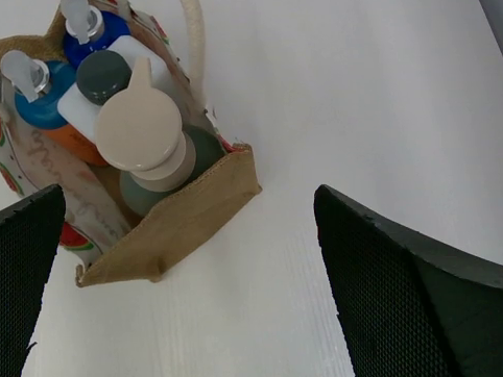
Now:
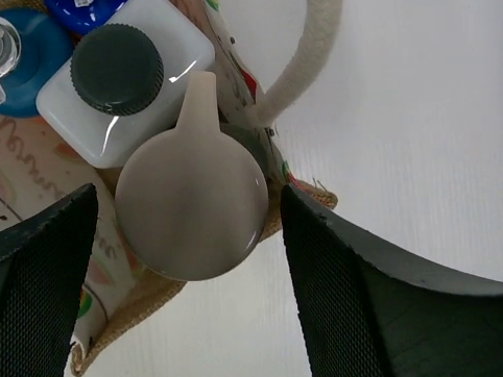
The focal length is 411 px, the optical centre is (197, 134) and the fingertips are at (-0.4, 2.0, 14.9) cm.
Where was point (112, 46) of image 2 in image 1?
[99, 61]
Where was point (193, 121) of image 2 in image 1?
[137, 83]
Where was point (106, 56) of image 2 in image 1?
[96, 67]
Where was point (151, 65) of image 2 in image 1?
[122, 68]
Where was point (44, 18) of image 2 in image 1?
[65, 64]
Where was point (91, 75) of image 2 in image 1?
[86, 77]
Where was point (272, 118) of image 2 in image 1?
[204, 100]
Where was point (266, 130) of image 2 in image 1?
[203, 110]
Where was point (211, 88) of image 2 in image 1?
[145, 65]
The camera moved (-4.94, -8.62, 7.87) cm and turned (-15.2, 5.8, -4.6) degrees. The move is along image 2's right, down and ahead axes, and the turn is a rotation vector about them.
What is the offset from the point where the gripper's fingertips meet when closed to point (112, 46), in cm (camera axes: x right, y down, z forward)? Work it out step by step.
Same point in image 1: (99, 61)
Lens distortion: small
With the camera's turn undone = (99, 61) rotated by (15.2, -5.8, 4.6) degrees = (54, -75)
Shift in y = -75 - 46 = -121 px
Pixels from centre = -75 - 134 = -209 px
Depth = (focal length × move down - pixels from centre × move ahead) / shift = (411 × (-8.62) - (-209) × 7.87) / (-121) = (-3542.82 - (-1644.83)) / (-121) = -1897.99 / (-121) = 15.7 cm
Right of the camera = (x - centre x) × depth / focal length = (112 - 197) × 15.7 / 411 = -3.2 cm
Down from the camera = (y - centre y) × depth / focal length = (46 - 134) × 15.7 / 411 = -3.4 cm
From the fingertips = (right, down, depth) - fingertips = (-3.2, -3.4, 15.7) - (-0.4, 2.0, 14.9) = (-2.8, -5.4, 0.8) cm
Between the fingers? no
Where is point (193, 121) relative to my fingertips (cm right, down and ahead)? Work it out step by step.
Same point in image 1: (137, 83)
Lens distortion: small
With the camera's turn undone = (137, 83) rotated by (15.2, -5.8, 4.6) degrees = (97, -44)
Shift in y = -44 - 121 = -165 px
Pixels from centre = -44 - 134 = -178 px
Depth = (focal length × move down - pixels from centre × move ahead) / shift = (411 × (-8.62) - (-178) × 7.87) / (-165) = (-3542.82 - (-1400.86)) / (-165) = -2141.96 / (-165) = 13.0 cm
Right of the camera = (x - centre x) × depth / focal length = (193 - 197) × 13.0 / 411 = -0.1 cm
Down from the camera = (y - centre y) × depth / focal length = (121 - 134) × 13.0 / 411 = -0.4 cm
From the fingertips = (right, down, depth) - fingertips = (-0.1, -0.4, 13.0) - (-0.4, 2.0, 14.9) = (0.3, -2.4, -1.9) cm
Between the fingers? no
